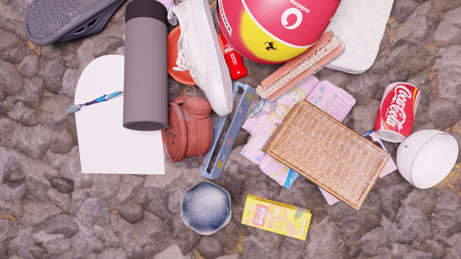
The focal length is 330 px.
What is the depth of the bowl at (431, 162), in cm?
63.1
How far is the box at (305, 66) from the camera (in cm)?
64.0
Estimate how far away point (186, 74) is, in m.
0.68
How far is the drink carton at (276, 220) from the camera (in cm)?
68.4
